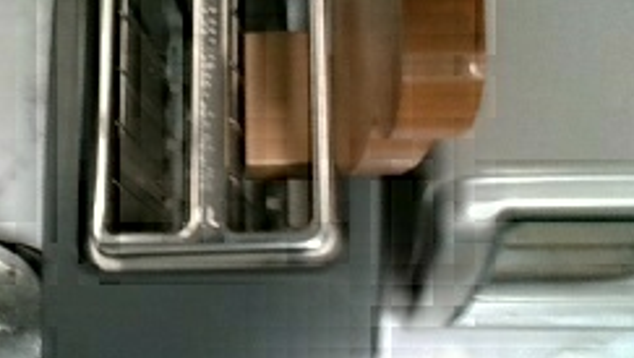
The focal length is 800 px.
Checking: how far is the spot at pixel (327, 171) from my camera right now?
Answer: 31.0 cm
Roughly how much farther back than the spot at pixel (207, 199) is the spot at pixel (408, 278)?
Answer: 5.1 cm
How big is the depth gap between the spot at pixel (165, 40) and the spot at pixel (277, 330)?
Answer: 12.9 cm
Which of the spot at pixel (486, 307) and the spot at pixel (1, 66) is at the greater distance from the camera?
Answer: the spot at pixel (1, 66)
